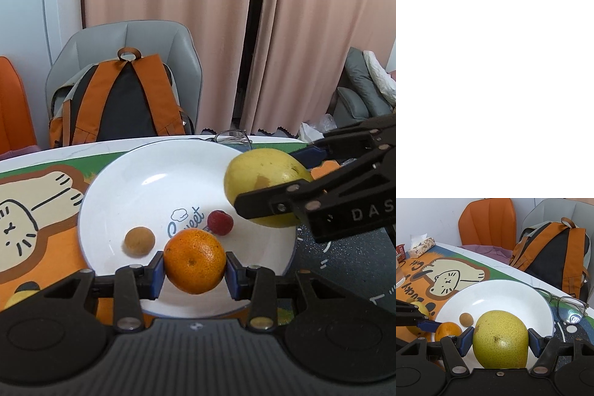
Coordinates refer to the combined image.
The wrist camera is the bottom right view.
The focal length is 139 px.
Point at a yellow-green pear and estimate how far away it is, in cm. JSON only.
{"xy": [500, 340], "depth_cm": 11.2}
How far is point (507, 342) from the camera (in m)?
0.111
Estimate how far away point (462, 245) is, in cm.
109.9
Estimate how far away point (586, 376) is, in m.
0.045
